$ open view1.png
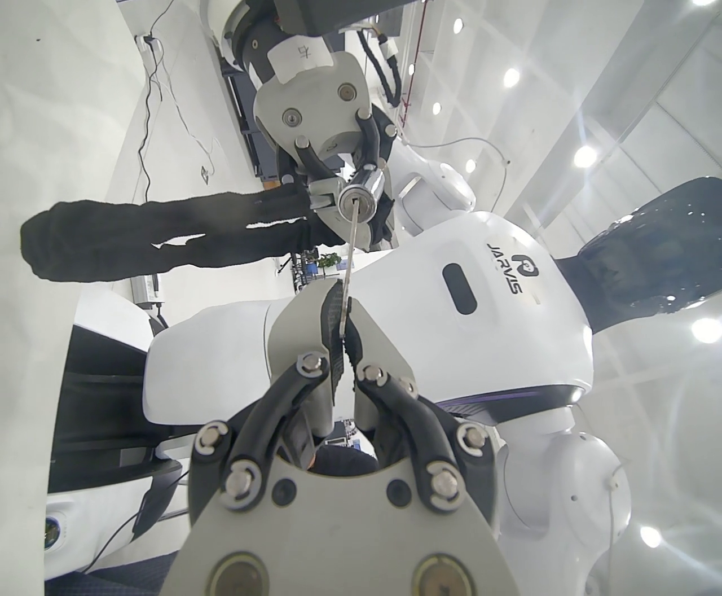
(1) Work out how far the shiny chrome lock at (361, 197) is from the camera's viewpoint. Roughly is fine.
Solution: 5 inches
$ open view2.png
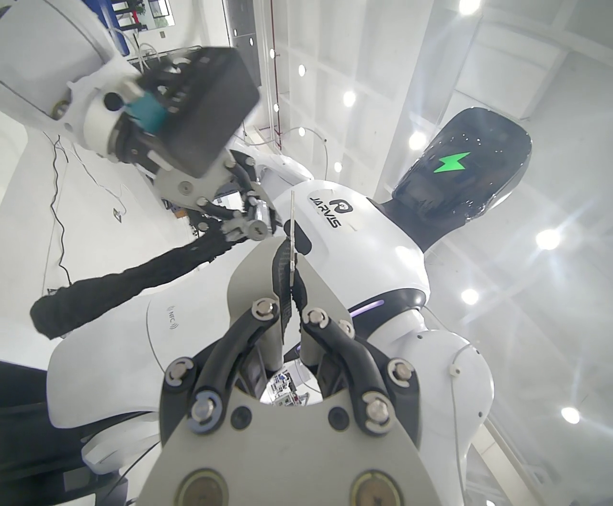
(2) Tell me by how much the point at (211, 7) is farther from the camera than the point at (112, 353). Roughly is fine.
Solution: 162 inches
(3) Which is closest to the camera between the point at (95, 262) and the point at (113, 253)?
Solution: the point at (95, 262)
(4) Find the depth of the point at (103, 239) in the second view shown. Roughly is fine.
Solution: 68 inches
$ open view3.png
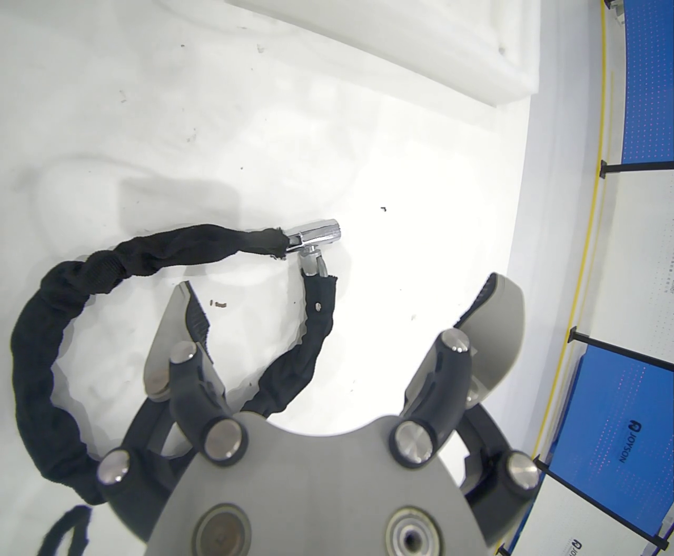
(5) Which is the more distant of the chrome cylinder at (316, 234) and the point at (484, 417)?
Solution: the chrome cylinder at (316, 234)
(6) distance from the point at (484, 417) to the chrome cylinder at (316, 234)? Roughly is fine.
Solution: 6 inches
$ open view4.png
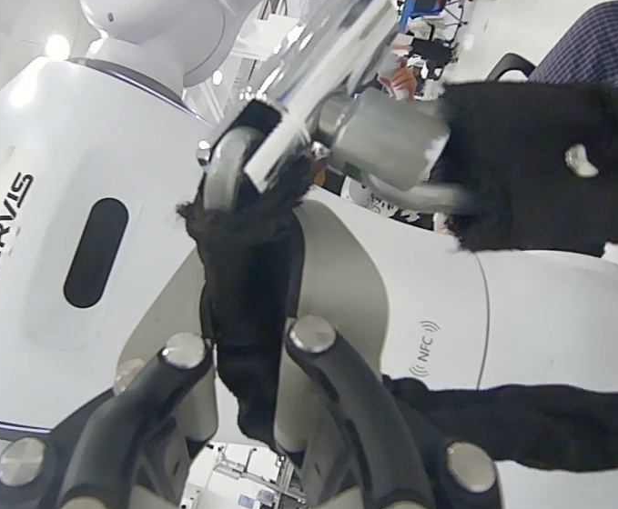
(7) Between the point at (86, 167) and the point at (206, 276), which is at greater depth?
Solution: the point at (86, 167)
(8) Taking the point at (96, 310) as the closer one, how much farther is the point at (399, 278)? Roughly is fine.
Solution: 2 inches
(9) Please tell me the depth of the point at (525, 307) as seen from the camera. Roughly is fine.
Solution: 13 inches
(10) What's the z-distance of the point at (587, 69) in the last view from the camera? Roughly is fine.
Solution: 36 inches
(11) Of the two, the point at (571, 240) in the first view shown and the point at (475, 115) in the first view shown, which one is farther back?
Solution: the point at (475, 115) in the first view shown
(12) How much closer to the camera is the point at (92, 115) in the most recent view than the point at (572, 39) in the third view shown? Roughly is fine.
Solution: 44 inches
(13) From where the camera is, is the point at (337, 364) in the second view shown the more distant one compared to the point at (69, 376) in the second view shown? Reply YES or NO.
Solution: NO
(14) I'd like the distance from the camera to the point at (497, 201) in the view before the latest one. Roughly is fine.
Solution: 12 inches
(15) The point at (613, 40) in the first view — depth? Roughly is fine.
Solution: 97 inches
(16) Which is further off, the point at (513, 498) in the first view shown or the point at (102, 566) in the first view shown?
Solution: the point at (102, 566) in the first view shown
